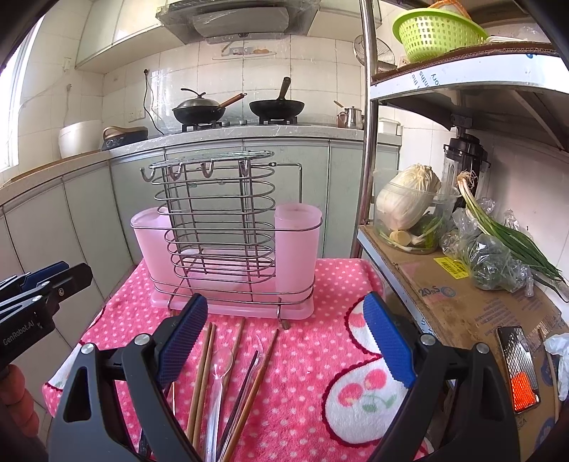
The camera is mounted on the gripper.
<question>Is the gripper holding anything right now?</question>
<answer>No, its jaws are open and not holding anything.</answer>
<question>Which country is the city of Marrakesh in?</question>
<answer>Morocco</answer>
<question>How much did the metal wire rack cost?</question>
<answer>Can't tell from a photo.</answer>
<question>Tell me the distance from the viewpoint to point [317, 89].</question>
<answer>128.5cm</answer>
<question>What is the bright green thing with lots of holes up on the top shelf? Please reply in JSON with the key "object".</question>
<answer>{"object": "plastic basket"}</answer>
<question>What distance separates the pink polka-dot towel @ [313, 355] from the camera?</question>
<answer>26.1cm</answer>
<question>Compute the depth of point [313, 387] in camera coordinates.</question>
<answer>21.6cm</answer>
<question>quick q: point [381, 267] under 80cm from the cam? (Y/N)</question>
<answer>Y</answer>
